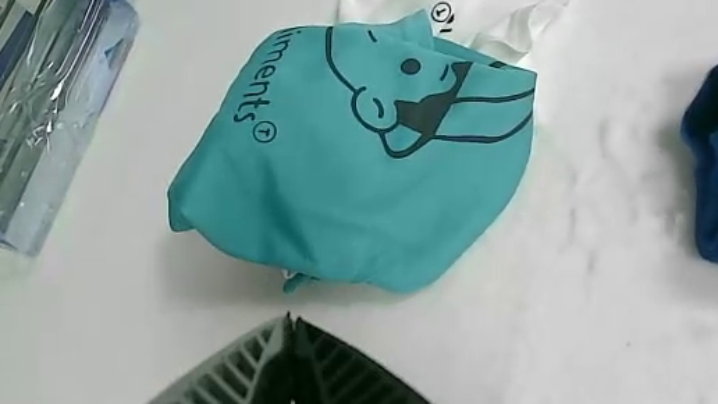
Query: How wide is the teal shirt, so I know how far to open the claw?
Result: Approximately 6.2 inches.
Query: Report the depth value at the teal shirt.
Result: Approximately 12.2 inches.
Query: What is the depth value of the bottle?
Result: Approximately 17.6 inches.
